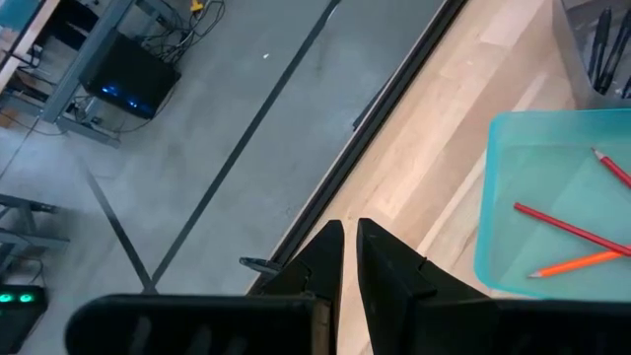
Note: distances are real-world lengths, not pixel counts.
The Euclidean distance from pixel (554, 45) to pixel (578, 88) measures 0.10 metres.
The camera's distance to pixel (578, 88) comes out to 0.35 metres.
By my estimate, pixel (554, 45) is 0.41 metres from the camera.
